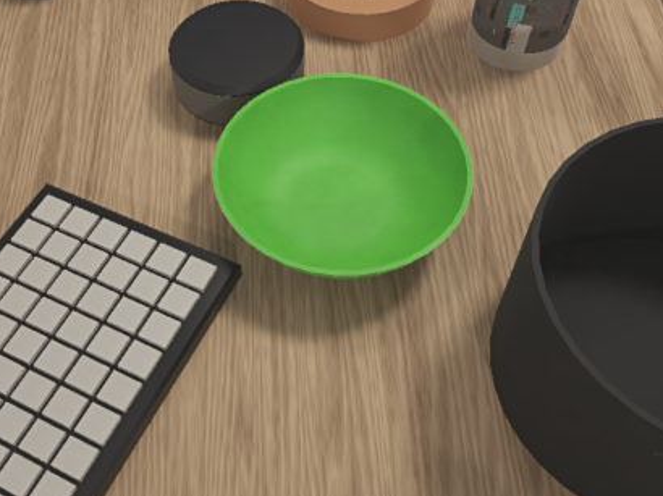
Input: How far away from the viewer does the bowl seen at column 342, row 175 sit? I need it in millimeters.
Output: approx. 475 millimetres
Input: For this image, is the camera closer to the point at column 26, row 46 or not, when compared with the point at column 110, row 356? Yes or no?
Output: no
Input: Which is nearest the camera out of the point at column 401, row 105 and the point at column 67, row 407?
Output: the point at column 67, row 407
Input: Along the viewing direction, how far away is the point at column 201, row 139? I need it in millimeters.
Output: approx. 492 millimetres
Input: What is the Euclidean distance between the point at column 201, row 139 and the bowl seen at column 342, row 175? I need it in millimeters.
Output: approx. 92 millimetres
